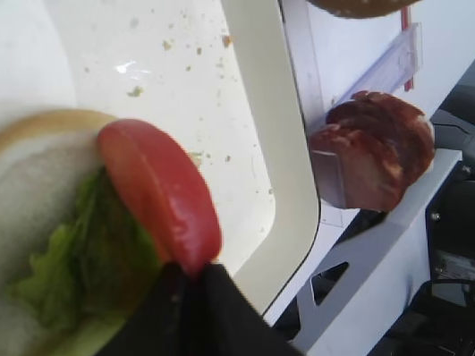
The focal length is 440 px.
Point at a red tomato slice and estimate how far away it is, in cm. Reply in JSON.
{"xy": [159, 192], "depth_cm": 11.2}
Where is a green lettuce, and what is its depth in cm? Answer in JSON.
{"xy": [83, 267], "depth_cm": 13.3}
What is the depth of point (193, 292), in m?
0.114
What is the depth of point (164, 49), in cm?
17.7
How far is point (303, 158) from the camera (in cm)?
22.9
